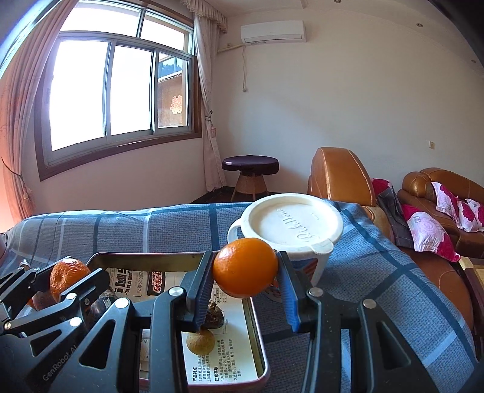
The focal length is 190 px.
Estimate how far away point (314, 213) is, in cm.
18.6
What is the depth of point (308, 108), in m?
1.862
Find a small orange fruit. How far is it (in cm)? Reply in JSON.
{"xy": [246, 265], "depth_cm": 9.8}
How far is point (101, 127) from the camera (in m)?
1.022
